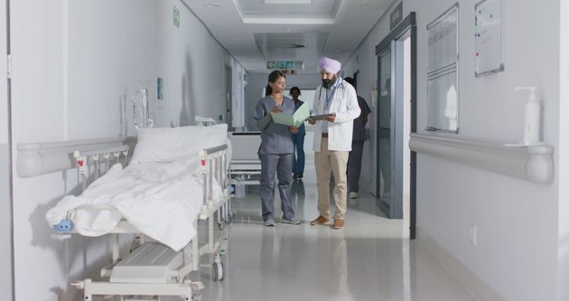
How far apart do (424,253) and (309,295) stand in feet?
5.16

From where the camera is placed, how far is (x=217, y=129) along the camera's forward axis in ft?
14.3

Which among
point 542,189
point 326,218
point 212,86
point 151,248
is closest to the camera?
point 542,189

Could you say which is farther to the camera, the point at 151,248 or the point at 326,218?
the point at 326,218

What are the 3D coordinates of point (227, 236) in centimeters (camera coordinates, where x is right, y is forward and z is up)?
(-54, 533, -80)

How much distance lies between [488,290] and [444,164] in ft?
4.06

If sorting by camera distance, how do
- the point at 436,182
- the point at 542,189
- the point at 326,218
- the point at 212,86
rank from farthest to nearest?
the point at 212,86 > the point at 326,218 > the point at 436,182 > the point at 542,189

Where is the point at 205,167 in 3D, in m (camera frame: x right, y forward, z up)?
(-0.47, 3.37, -0.10)

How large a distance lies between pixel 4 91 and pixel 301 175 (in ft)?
27.7

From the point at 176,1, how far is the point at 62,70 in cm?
355

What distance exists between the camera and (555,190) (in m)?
2.54

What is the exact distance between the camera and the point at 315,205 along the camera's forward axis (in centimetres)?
774

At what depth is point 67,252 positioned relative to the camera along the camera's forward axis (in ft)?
11.4

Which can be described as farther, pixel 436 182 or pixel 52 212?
pixel 436 182

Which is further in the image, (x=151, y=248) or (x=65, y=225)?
(x=151, y=248)

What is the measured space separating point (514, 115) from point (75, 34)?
269 centimetres

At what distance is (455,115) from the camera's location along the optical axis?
166 inches

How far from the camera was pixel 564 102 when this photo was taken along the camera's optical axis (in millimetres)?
2494

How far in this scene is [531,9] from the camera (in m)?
2.79

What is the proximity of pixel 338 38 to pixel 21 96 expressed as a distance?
8.00 m

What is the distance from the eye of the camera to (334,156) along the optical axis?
595 centimetres

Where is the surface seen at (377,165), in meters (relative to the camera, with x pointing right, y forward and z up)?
(1.28, 7.89, -0.21)

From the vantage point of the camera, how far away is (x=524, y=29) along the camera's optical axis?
2.88 metres
